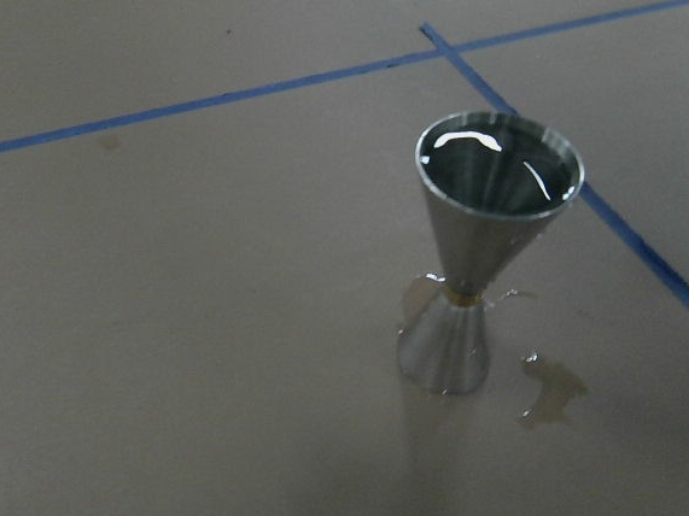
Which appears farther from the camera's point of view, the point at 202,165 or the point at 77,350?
the point at 202,165

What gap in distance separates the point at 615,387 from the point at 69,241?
276mm

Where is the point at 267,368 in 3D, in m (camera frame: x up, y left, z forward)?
(-0.049, 0.035, 0.251)

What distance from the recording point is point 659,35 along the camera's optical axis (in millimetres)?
433

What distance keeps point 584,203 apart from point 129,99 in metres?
0.293

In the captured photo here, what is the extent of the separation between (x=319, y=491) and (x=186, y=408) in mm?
67

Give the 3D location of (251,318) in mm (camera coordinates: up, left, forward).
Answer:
(-29, 44, 267)

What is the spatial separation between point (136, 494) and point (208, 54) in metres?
0.306

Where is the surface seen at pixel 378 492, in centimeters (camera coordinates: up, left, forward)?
(-9.1, -1.3, 21.9)

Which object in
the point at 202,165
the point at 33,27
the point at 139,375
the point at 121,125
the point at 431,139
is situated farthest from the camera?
the point at 33,27

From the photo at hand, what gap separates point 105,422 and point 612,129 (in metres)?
0.335

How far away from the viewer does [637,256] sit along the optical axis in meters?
0.295

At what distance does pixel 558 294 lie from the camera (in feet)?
0.913

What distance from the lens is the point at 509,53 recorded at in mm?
412

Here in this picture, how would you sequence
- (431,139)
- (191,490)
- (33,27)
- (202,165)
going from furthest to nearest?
(33,27) > (202,165) > (191,490) > (431,139)

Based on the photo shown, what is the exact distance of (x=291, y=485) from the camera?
0.723 feet

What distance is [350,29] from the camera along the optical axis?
431 millimetres

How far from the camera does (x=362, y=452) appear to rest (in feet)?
0.750

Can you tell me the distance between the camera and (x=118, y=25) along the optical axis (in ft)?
1.408

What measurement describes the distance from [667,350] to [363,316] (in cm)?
14.1

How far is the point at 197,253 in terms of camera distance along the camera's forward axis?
291 millimetres

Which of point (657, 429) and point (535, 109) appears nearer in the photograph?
point (657, 429)
